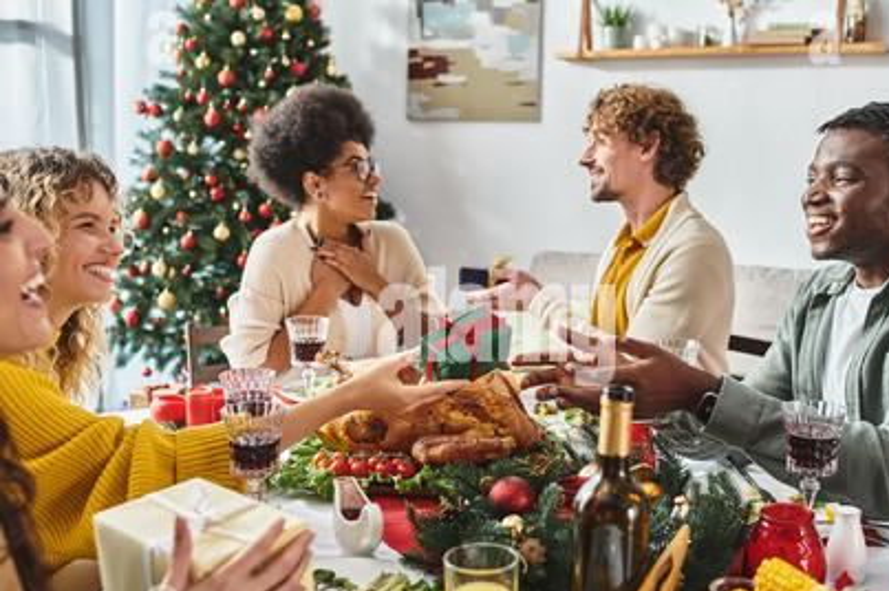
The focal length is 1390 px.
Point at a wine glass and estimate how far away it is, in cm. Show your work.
Position in the image: (812, 442)
Opposite edges: (810, 510), (815, 400)
Apparent size = sqrt((815 - 810)^2 + (510 - 400)^2) = 110 px
Physical size ≈ 15.3 cm
Depth = focal length * physical size / apparent size = 1390 * 15.3 / 110 = 193.3 cm
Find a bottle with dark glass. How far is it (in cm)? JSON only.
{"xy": [609, 521], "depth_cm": 157.0}
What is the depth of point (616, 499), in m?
1.56
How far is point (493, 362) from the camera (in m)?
2.48
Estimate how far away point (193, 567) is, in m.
1.49
